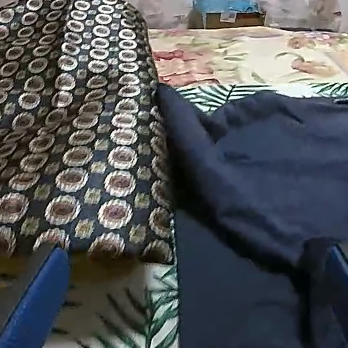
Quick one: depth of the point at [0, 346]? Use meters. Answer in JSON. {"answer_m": 0.072}
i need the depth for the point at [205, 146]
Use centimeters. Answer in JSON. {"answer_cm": 26.9}
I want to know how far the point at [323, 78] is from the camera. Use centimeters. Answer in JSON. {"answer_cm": 110.3}
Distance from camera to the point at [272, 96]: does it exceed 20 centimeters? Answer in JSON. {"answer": true}
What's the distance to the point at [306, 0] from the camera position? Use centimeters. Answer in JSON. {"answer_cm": 199.5}
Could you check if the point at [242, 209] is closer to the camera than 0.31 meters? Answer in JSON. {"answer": true}
